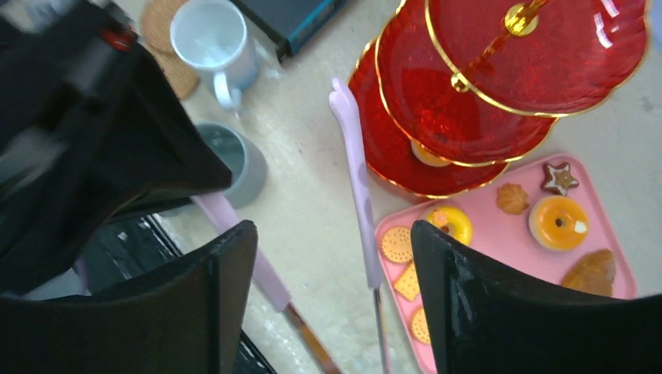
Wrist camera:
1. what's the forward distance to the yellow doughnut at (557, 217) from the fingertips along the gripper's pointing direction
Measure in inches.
~6.3 inches.
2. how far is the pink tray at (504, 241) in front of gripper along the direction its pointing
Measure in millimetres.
~149 millimetres.
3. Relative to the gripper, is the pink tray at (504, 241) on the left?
No.
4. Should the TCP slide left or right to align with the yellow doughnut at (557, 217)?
Right.
